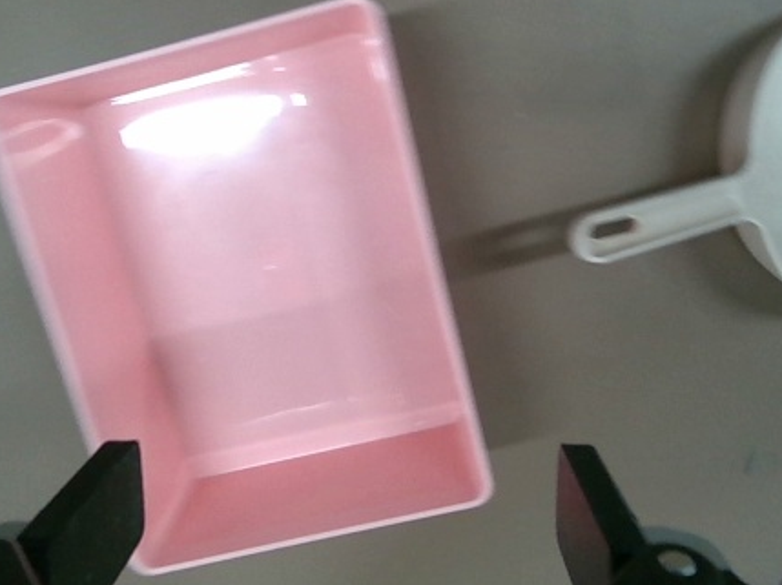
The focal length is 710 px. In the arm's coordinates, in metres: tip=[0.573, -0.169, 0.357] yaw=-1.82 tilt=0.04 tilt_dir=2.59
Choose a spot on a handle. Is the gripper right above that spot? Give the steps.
Handle: pixel (633, 228)
Where the gripper would land: (386, 242)
Error right in the image ≈ 0.158 m
Error up in the image ≈ 0.016 m
Image right, in the arm's axes = (cos(yaw), sin(yaw)) = (cos(-1.82), sin(-1.82)) = (-0.247, -0.969)
Image up, in the arm's axes = (-sin(yaw), cos(yaw)) = (0.969, -0.247)
Move = error right × image right + error up × image up = 0.158 × (-0.247, -0.969) + 0.016 × (0.969, -0.247) = (-0.024, -0.157) m
Goal = tip + move = (0.573, -0.169) + (-0.024, -0.157) = (0.549, -0.326) m
Distance to move = √((-0.024)² + (-0.157)²) = 0.159 m
Lined up (within 0.02 m)? 0.159 ≥ 0.02, so no
